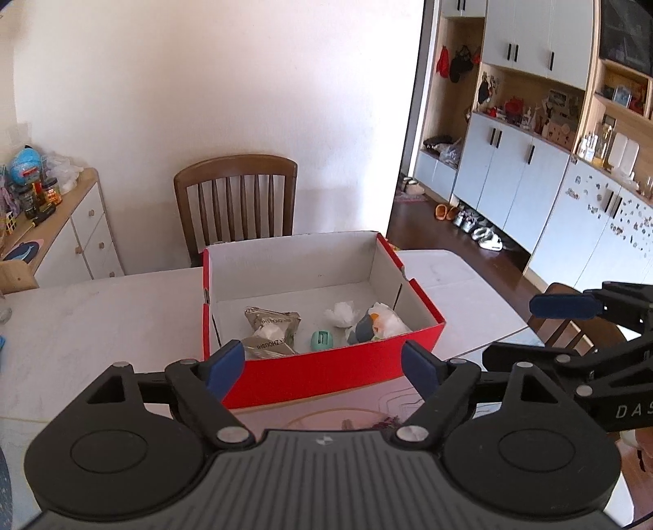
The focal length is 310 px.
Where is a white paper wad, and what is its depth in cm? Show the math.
Location: (343, 314)
Endpoints: (329, 324), (353, 308)
Apparent size = √((353 - 329)² + (324 - 308)²) = 29 px
True size ≈ 4.5 cm
Depth = focal length × true size / apparent size = 310 × 4.5 / 29 = 48.1 cm
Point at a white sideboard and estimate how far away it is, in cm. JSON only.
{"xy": [72, 228], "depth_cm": 68.2}
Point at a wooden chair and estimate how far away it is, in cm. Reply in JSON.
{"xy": [234, 165], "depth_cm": 102.6}
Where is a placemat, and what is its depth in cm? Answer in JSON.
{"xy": [326, 416], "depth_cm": 35.5}
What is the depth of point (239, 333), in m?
0.45
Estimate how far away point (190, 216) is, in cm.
104.2
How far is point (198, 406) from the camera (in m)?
0.07
